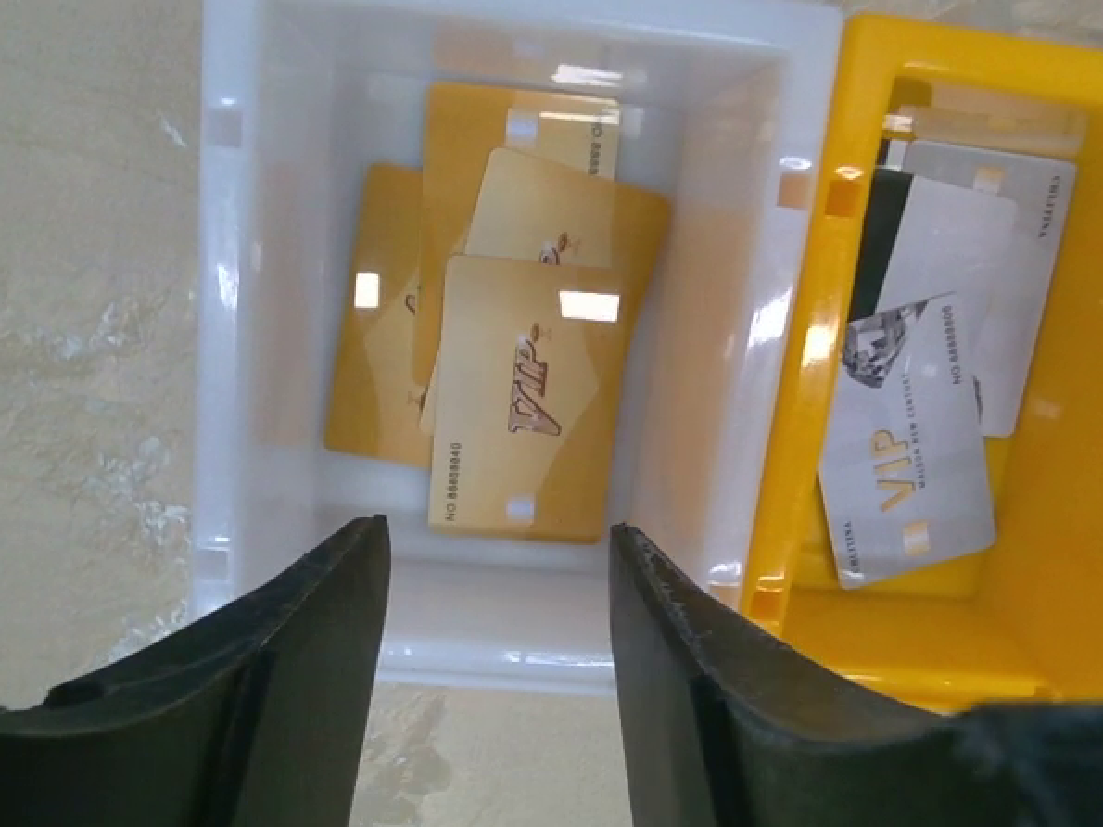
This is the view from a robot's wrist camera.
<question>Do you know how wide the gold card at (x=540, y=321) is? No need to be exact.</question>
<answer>5 cm.</answer>
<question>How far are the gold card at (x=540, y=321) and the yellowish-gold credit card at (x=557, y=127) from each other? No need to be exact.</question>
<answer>5 cm.</answer>
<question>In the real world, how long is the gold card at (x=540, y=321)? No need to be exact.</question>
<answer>8 cm.</answer>
